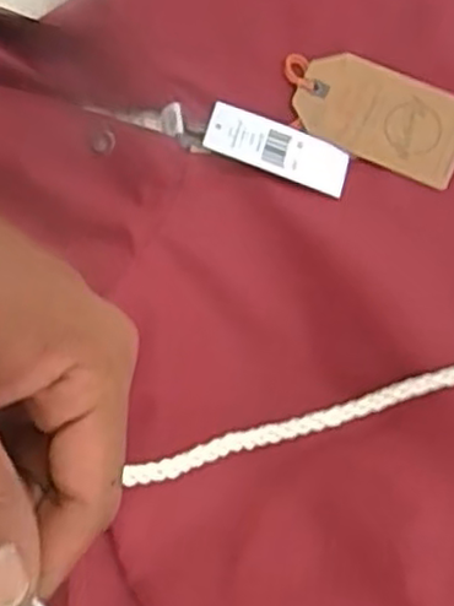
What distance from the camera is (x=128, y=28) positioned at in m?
0.49

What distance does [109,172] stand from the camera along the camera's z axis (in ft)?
1.47

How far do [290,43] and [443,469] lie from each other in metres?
0.25

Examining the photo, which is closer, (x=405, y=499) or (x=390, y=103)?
(x=405, y=499)

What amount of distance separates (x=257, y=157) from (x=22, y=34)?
0.523 ft

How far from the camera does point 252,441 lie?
15.53 inches

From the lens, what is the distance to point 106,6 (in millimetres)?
496

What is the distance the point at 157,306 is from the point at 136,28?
18.1cm

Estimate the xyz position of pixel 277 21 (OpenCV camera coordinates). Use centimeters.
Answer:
(3.1, -16.9, 48.4)

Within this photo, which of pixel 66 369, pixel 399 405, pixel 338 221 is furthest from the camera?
pixel 338 221

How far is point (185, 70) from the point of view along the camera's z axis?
1.585ft

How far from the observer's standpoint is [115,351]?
0.757 feet

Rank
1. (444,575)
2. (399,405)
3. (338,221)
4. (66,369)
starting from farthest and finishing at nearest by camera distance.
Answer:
1. (338,221)
2. (399,405)
3. (444,575)
4. (66,369)

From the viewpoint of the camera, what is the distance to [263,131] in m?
0.46

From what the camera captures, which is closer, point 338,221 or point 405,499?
point 405,499

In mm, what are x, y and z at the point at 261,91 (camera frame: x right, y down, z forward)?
(21, -124, 477)

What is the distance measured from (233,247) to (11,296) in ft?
0.78

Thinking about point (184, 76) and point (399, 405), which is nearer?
point (399, 405)

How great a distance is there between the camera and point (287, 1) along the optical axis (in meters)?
0.49

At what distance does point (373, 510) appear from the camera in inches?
15.51

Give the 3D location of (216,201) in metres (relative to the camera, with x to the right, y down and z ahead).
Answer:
(-0.006, -0.056, 0.452)

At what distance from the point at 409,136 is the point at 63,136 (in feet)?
0.64
